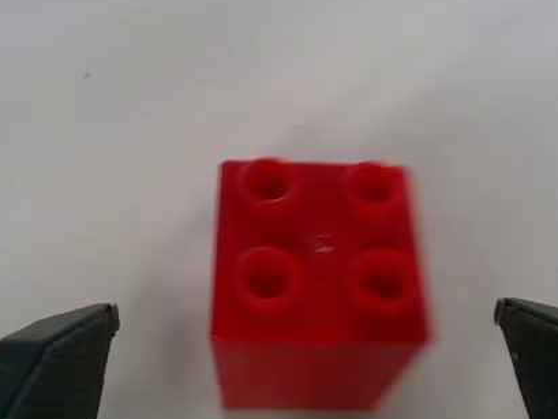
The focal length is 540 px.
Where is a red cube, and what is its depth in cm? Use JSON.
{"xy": [321, 284], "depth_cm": 8.7}
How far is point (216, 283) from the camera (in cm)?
8.6
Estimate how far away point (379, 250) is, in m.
0.087
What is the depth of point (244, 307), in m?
0.083
